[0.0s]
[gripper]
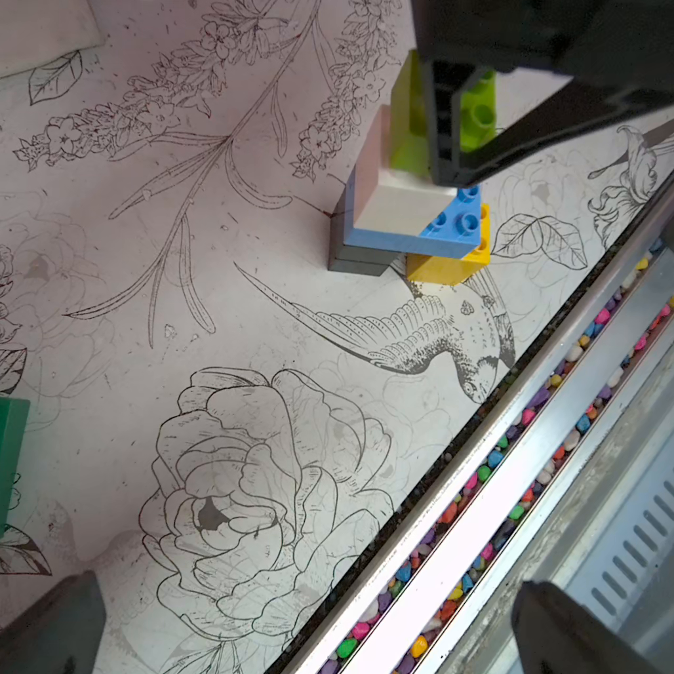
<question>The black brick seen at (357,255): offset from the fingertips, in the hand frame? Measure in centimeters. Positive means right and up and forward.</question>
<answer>+2.4, +2.6, +16.9</answer>
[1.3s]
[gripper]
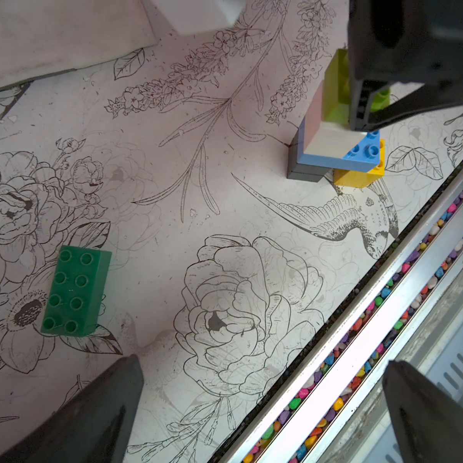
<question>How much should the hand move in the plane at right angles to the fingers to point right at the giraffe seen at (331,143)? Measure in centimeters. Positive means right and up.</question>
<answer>+4.6, +5.6</answer>
